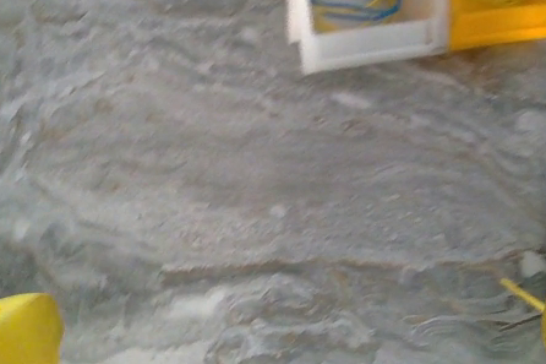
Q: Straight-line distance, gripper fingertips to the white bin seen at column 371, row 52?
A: ~311 mm.
